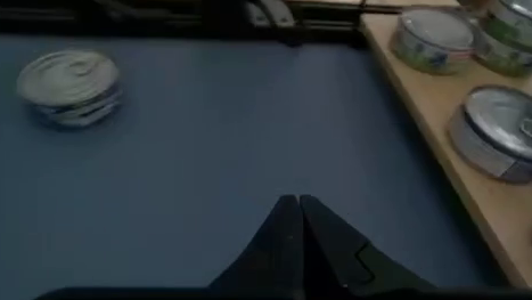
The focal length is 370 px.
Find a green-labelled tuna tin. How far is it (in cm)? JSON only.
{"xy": [432, 42], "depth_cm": 36.1}
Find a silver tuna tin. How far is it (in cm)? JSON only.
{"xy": [510, 138], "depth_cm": 27.9}
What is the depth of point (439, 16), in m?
0.394
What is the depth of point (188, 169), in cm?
31.3
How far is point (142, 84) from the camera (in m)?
0.374
